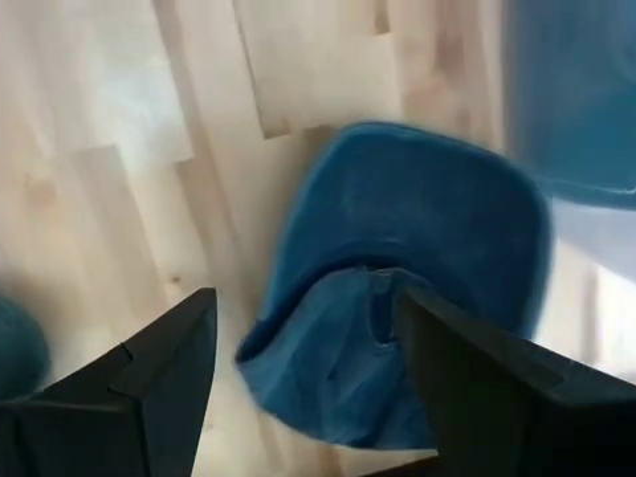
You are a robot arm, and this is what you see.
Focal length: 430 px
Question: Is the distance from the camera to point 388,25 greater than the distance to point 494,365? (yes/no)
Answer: Yes

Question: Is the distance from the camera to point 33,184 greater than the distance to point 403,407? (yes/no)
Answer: No

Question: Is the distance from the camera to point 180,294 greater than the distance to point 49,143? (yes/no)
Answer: Yes

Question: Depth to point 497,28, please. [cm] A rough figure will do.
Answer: About 28 centimetres

